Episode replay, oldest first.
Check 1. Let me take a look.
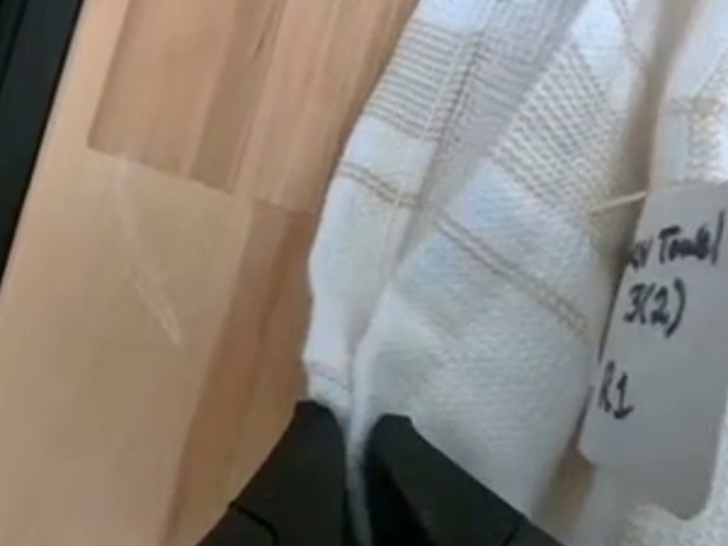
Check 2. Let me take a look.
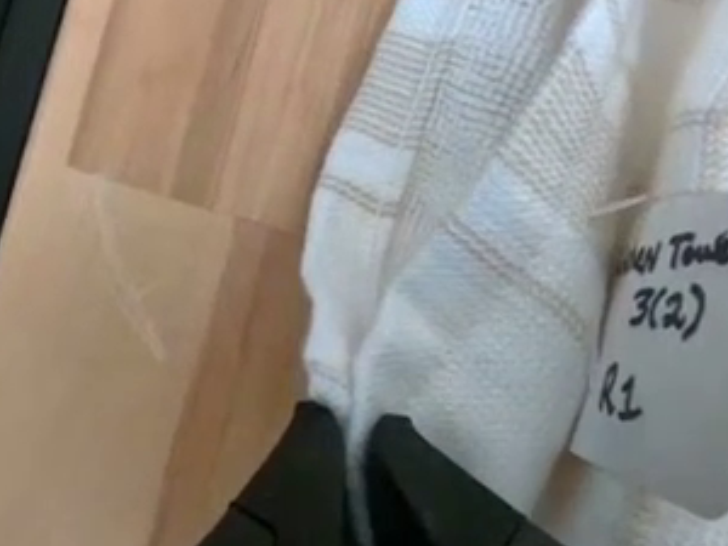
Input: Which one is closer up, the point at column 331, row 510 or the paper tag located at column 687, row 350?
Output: point at column 331, row 510
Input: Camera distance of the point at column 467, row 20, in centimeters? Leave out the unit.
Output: 13.1
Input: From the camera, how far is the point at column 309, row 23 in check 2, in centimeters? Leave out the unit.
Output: 14.0
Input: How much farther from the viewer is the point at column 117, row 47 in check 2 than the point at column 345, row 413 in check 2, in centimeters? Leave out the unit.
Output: 2.1
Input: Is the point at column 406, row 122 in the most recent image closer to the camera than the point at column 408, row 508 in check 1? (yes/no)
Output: No
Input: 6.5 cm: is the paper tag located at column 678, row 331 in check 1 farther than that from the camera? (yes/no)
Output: Yes
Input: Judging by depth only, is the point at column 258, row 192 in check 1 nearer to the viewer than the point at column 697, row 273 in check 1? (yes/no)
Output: No
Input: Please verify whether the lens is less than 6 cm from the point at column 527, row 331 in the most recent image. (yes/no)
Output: No
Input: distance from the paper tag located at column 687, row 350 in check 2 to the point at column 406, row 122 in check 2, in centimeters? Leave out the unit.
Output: 5.4
